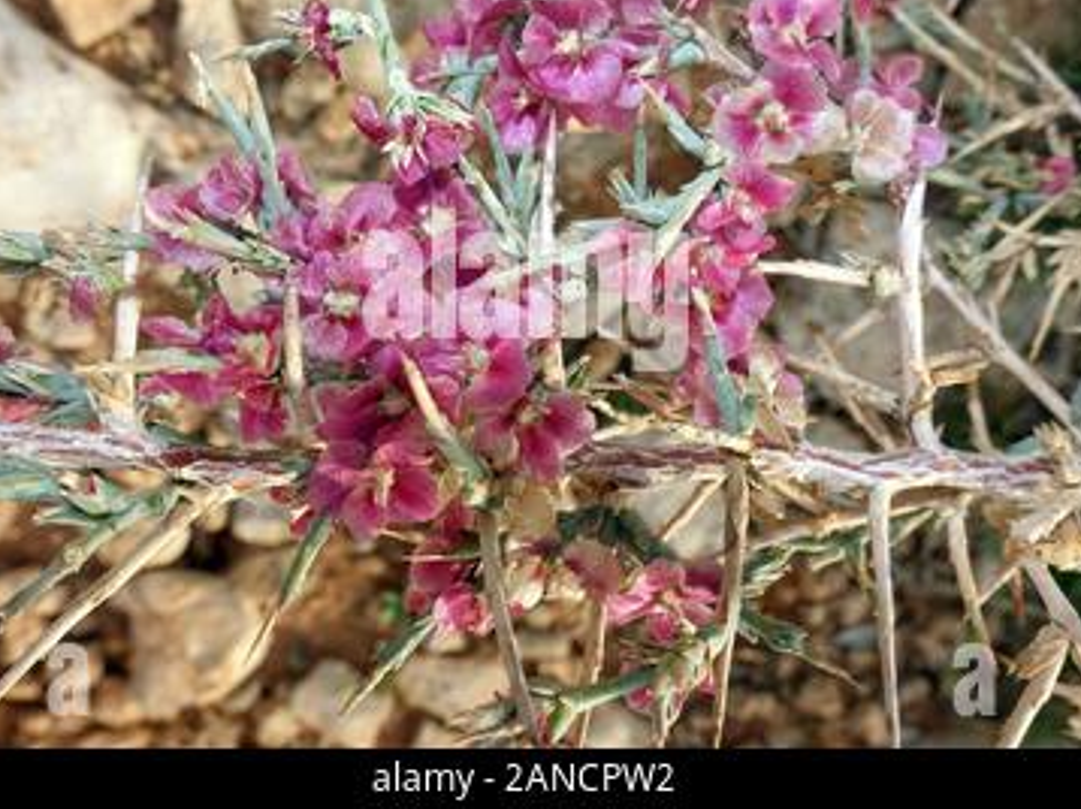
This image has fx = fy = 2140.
| the pink flower cluster seen at (348, 339) actual length (inches) | 1.4 |
| true width of the limestone rock seen at (188, 641) (inches) | 0.7 |
| the pink flower cluster seen at (348, 339) to the limestone rock seen at (188, 641) straight line (inches) | 5.5 |
| greater camera distance (the limestone rock seen at (188, 641), the pink flower cluster seen at (348, 339)) | limestone rock |
